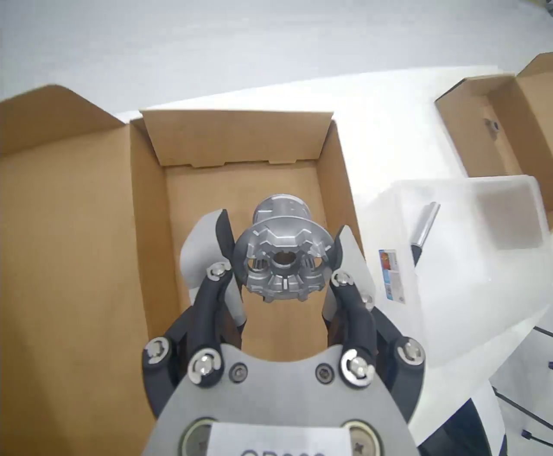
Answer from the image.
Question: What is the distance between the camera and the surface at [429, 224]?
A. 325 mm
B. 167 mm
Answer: A. 325 mm

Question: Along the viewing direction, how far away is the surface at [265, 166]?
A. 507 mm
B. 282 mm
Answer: B. 282 mm

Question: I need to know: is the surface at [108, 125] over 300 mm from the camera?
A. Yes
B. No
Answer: B. No

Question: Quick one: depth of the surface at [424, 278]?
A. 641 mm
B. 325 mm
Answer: B. 325 mm

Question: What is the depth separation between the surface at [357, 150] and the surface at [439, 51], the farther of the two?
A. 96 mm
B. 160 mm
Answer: B. 160 mm

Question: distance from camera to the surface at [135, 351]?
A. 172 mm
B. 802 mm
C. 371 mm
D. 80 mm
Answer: A. 172 mm

